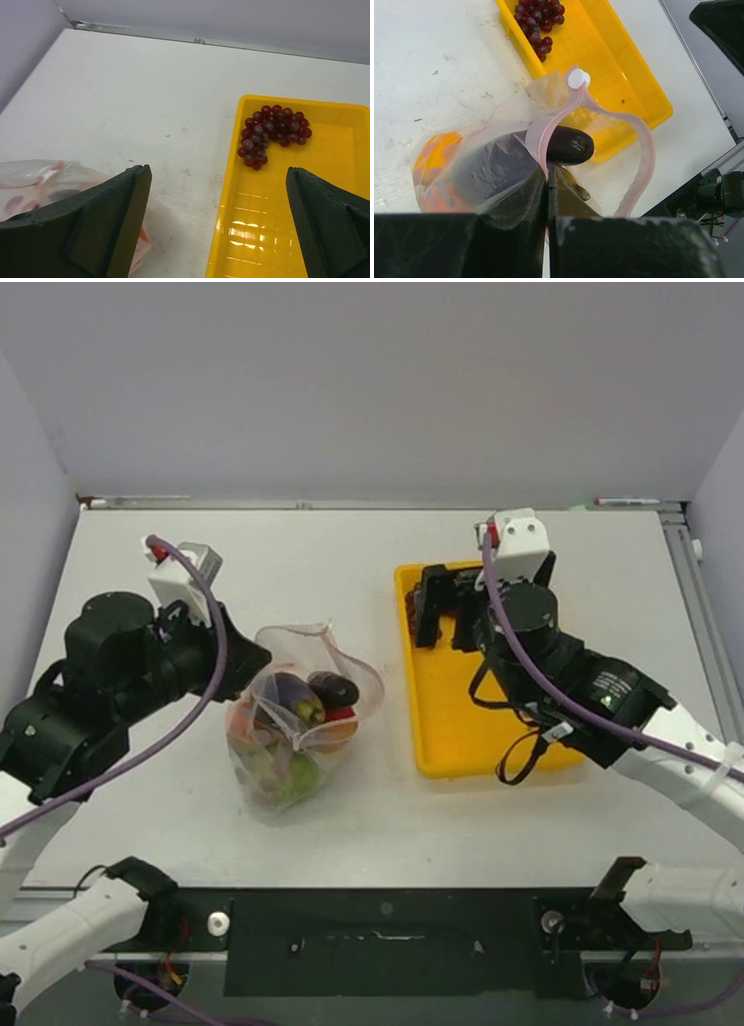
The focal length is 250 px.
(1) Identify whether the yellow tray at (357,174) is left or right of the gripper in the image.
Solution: right
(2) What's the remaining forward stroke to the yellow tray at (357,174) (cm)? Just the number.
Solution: 15.9
